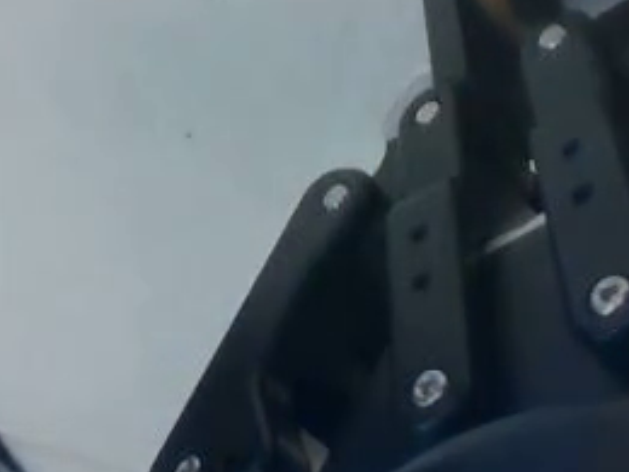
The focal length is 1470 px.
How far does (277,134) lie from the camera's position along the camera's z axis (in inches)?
18.21

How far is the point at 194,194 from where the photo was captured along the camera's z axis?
0.498m

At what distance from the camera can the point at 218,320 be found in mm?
553

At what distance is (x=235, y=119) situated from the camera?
0.462 meters

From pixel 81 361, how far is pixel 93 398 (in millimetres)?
28

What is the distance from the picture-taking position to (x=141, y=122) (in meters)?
0.474

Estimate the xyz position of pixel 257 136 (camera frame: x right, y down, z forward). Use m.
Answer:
(-0.018, -0.032, 0.466)

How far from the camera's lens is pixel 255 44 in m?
0.434

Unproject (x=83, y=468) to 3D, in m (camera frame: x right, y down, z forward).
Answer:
(-0.105, 0.105, 0.672)

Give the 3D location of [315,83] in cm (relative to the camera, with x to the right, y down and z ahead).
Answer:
(0.0, -4.6, 44.1)

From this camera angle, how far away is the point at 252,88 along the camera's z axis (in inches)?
17.69

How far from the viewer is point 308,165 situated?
471 millimetres

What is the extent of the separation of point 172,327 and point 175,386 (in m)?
0.042

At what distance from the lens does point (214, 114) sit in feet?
1.518
